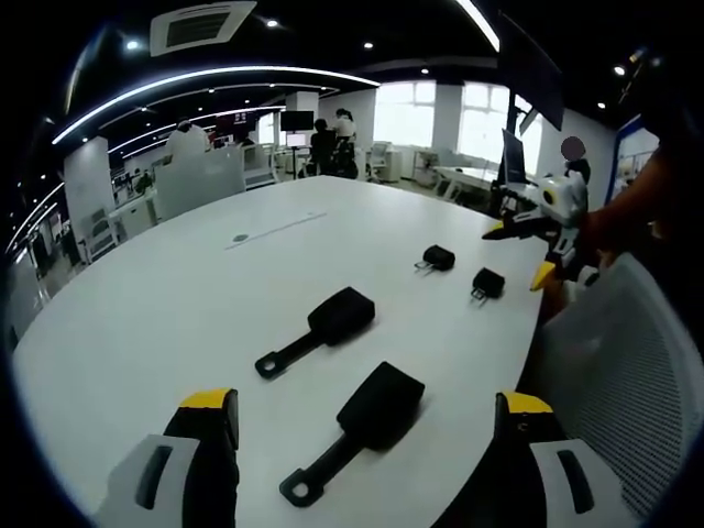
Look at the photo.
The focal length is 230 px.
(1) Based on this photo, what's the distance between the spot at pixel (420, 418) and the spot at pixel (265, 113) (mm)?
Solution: Around 7435 millimetres, point to point.
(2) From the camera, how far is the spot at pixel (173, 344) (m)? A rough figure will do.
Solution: The depth is 0.23 metres.
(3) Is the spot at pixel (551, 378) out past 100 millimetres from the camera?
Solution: yes
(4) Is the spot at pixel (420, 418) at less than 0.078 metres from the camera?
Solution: no
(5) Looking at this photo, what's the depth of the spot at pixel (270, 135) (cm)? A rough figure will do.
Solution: I'd say 505 centimetres.
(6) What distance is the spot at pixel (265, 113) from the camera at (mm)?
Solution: The depth is 4999 millimetres.
